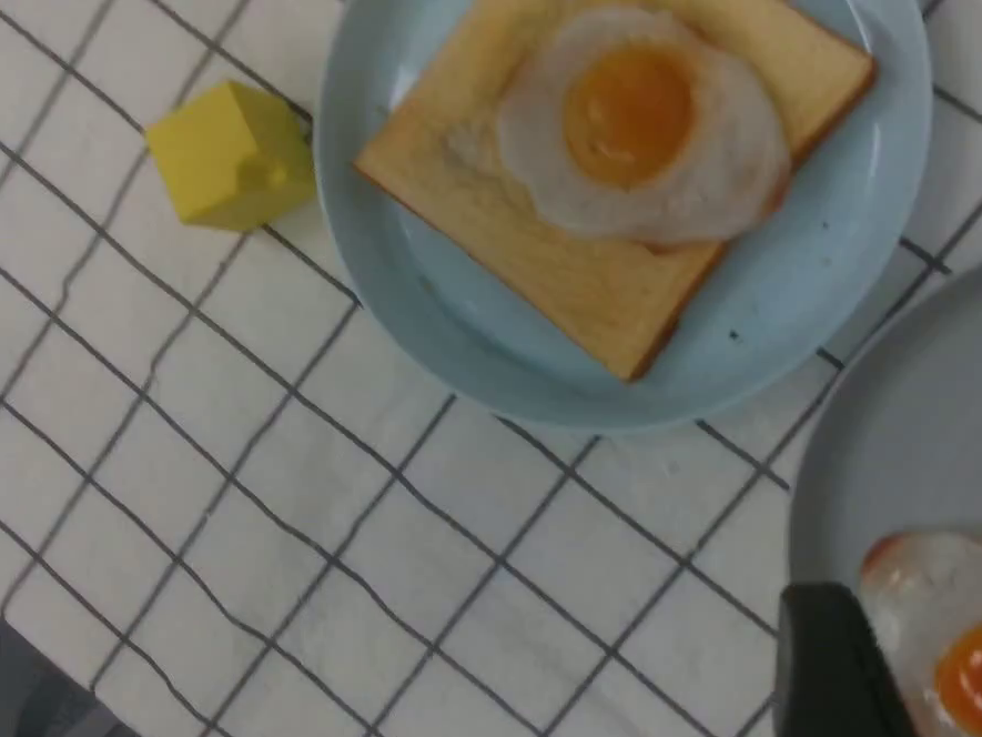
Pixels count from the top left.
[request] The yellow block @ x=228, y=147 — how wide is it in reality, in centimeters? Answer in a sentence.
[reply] The real width of the yellow block @ x=228, y=147 is roughly 4.6 centimeters.
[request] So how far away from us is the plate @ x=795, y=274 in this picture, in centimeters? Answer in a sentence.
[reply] In this image, the depth of the plate @ x=795, y=274 is roughly 30.6 centimeters.
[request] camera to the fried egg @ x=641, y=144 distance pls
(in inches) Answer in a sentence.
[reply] From the lens, the fried egg @ x=641, y=144 is about 11.5 inches away.
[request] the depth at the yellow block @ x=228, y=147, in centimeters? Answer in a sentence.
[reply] The distance from the camera to the yellow block @ x=228, y=147 is 31.9 centimeters.
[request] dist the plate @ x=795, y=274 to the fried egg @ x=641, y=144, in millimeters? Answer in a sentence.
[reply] The distance from the plate @ x=795, y=274 to the fried egg @ x=641, y=144 is 61 millimeters.
